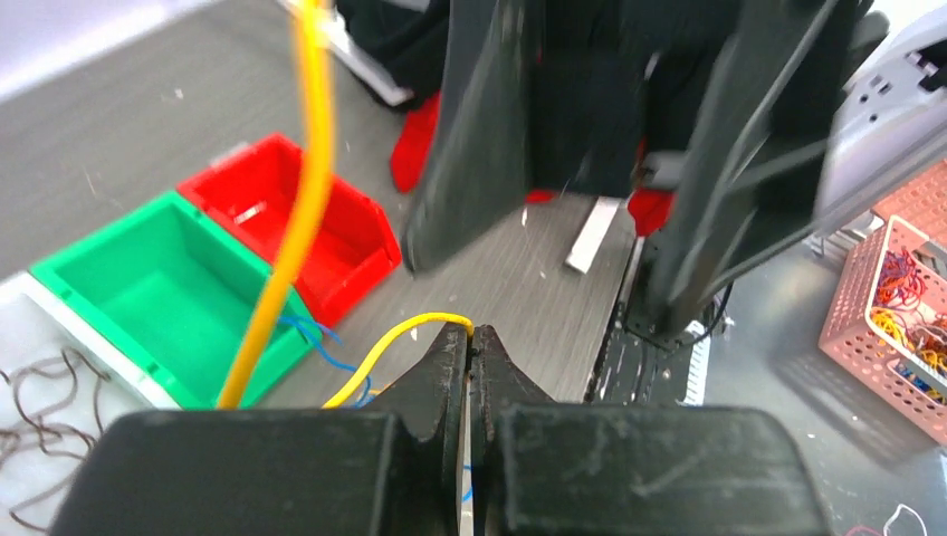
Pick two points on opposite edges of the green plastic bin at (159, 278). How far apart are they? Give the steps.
Real span ≈ 12.1 cm
Edges: (115, 346), (219, 228)
Span in pixels = √((219 − 115)² + (346 − 228)²) = 157 px
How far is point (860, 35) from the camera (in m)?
0.117
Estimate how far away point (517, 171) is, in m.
0.170
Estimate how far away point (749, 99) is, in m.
0.102
